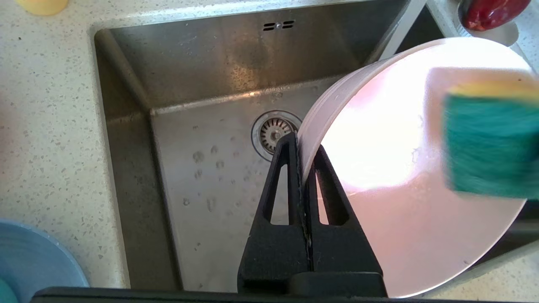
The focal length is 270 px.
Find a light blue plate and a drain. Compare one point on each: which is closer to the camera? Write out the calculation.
Light blue plate: pixel (40, 266), depth ≈ 24.7 cm
Drain: pixel (278, 122), depth ≈ 53.7 cm
Comparison: 24.7 < 53.7
Answer: light blue plate
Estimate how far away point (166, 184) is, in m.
0.47
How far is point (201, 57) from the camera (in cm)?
42.2
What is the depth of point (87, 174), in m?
0.28
